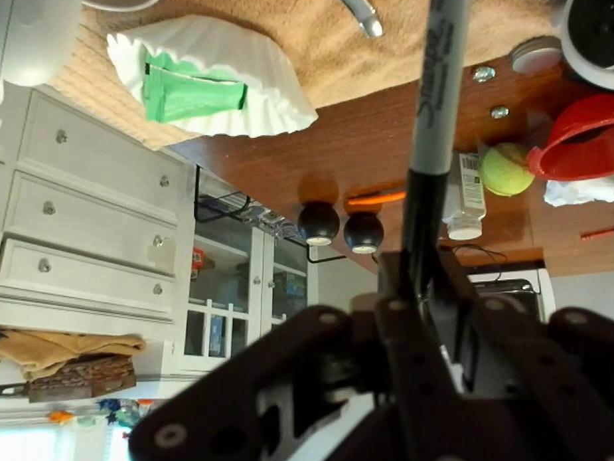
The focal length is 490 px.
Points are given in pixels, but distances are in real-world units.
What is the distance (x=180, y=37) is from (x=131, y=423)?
195.2cm

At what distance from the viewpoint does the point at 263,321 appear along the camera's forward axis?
7.909ft

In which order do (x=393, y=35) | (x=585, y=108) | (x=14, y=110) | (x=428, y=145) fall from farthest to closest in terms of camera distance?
(x=14, y=110) > (x=585, y=108) > (x=393, y=35) > (x=428, y=145)

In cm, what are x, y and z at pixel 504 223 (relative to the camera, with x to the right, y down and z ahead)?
(35.3, -1.2, 85.7)

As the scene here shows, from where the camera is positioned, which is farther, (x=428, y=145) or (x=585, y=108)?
(x=585, y=108)

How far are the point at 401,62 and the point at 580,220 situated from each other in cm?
59.9

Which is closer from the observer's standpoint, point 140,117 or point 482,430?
point 482,430

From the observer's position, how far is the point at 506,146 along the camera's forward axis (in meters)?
0.558

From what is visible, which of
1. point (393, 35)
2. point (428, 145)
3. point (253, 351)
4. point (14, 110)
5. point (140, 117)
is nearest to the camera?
point (253, 351)

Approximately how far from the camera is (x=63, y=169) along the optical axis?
64.69 inches

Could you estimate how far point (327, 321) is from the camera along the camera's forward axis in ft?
0.384

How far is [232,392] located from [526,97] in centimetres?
48.1

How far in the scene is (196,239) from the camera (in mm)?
2182

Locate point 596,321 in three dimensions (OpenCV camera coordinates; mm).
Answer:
(70, 22, 115)

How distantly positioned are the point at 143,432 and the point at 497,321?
82 millimetres

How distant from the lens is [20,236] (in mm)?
1490

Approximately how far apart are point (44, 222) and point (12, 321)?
31.2cm

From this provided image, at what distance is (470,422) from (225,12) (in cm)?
36.0

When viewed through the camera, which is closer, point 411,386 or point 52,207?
point 411,386

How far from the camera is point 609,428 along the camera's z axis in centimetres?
7.4

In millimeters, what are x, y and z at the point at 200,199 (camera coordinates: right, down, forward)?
(-472, -137, 2182)

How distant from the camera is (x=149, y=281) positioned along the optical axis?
1.845 m

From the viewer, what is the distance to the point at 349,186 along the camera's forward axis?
2.313ft
